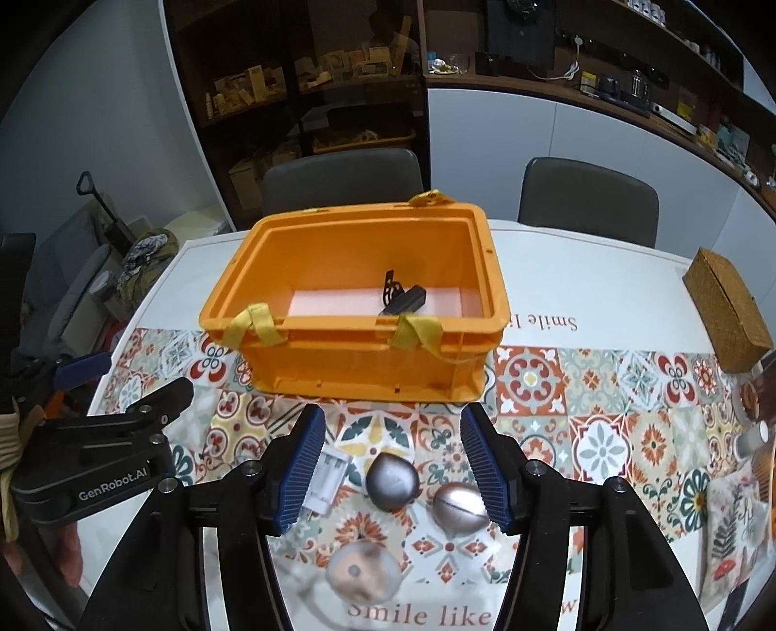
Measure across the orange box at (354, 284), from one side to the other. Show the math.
Physical span ≈ 23.1 cm
Edges: (352, 398), (356, 206)
Apparent span = √((356 − 352)² + (398 − 206)²) = 192 px
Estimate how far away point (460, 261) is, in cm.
38.6
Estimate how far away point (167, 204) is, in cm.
131.1
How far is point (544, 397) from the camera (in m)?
0.329
